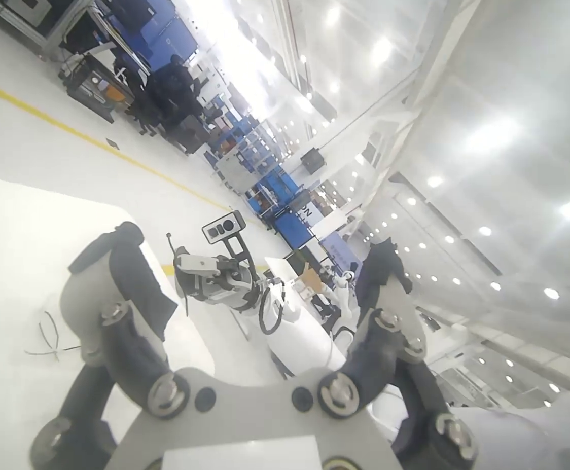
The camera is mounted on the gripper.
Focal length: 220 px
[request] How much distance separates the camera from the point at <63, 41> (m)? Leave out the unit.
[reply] 2.10
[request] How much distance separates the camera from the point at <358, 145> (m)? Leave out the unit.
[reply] 6.35
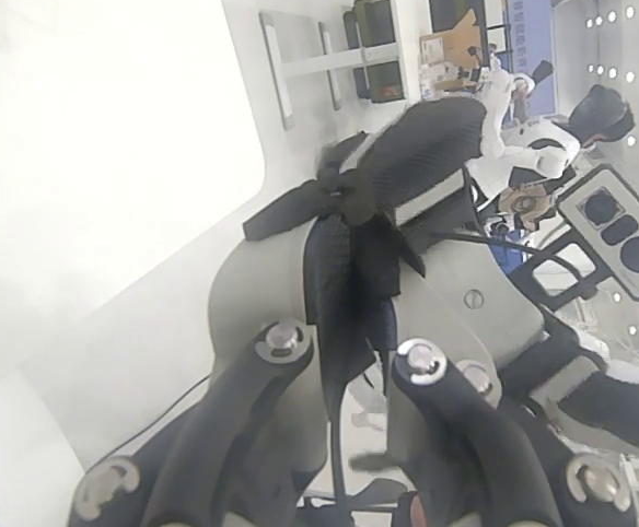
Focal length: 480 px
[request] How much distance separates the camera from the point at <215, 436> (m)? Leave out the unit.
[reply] 0.08
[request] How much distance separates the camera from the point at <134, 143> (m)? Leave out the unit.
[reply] 0.45
